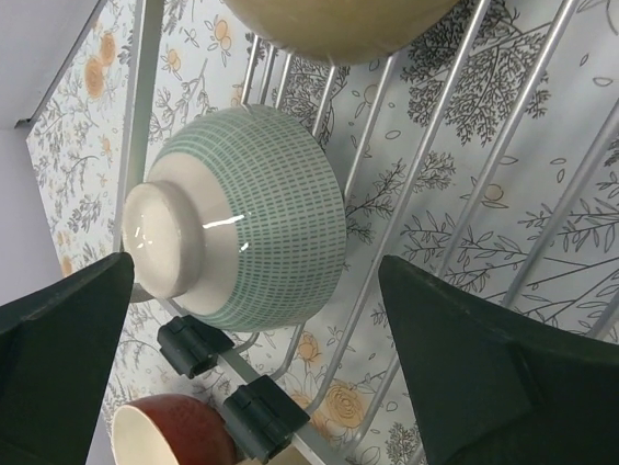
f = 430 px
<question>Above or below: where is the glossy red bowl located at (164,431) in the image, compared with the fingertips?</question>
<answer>The glossy red bowl located at (164,431) appears below the fingertips in the image.</answer>
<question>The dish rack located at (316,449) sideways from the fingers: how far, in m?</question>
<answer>Estimate: 0.026 m to the right.</answer>
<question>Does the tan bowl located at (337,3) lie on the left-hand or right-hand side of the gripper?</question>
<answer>Easy: right.</answer>
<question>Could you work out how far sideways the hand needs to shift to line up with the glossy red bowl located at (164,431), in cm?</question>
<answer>Something like 6.6 cm to the left.</answer>
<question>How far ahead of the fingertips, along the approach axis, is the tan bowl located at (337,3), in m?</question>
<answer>The tan bowl located at (337,3): 0.040 m.</answer>
